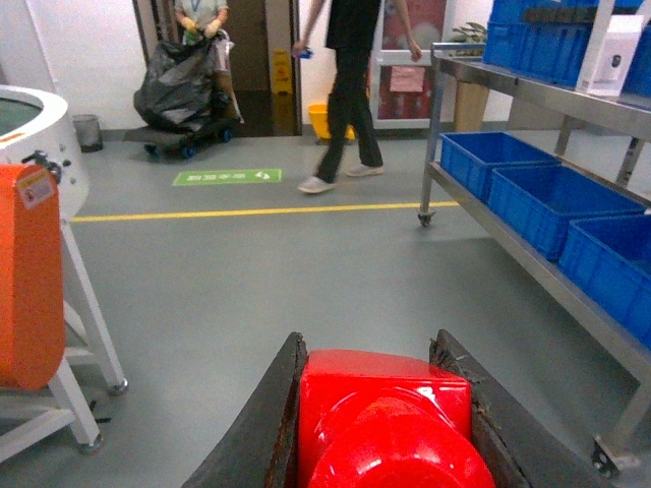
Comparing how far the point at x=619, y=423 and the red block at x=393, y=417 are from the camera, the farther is the point at x=619, y=423.
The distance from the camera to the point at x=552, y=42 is 1370 millimetres.
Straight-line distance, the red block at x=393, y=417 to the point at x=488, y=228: 1644 millimetres.
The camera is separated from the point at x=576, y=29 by 1250 millimetres.
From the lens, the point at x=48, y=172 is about 836 millimetres away.
